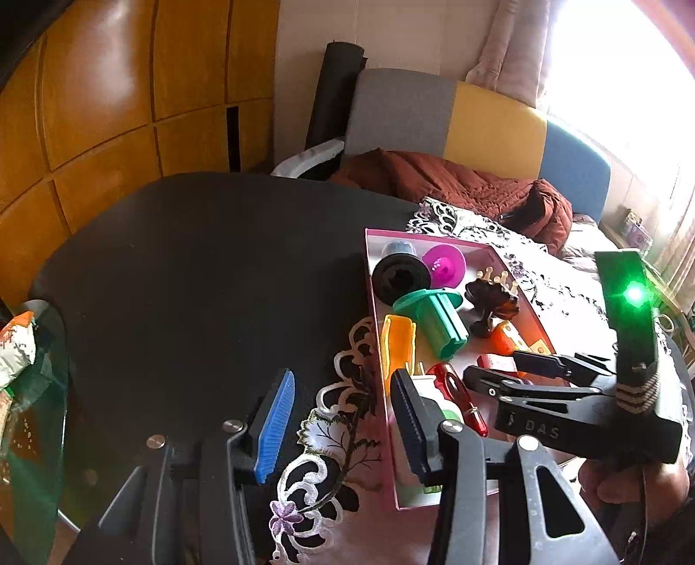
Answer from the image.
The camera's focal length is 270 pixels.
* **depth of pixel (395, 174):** 0.698m.
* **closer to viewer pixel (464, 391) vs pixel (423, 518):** Pixel (423, 518).
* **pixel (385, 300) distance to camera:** 0.269m.
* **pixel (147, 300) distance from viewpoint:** 0.257m.
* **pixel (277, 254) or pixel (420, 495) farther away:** Pixel (277, 254).
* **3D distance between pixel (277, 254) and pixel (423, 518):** 0.319m.
